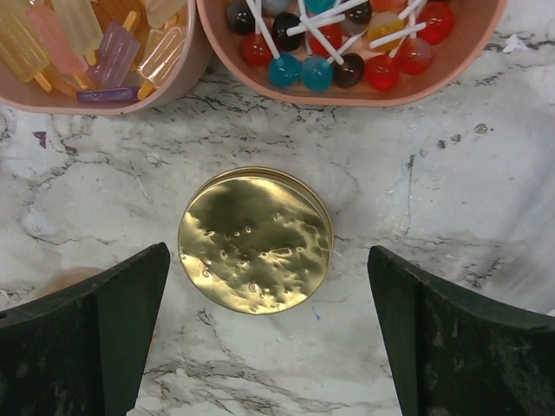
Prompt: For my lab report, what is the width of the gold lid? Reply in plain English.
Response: I'd put it at 0.080 meters.

